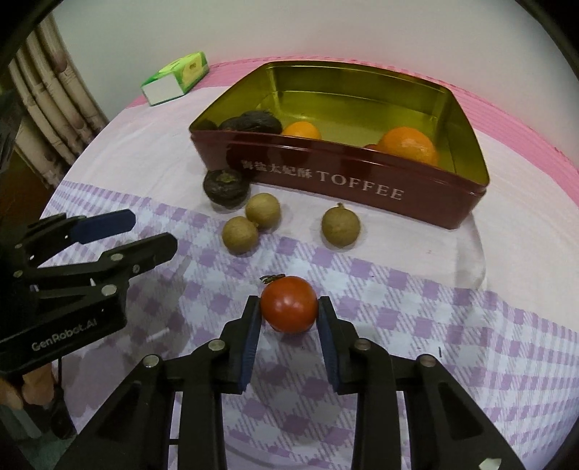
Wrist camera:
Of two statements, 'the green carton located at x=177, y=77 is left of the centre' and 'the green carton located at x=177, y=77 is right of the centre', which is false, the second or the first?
the second
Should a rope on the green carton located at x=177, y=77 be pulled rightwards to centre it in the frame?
yes
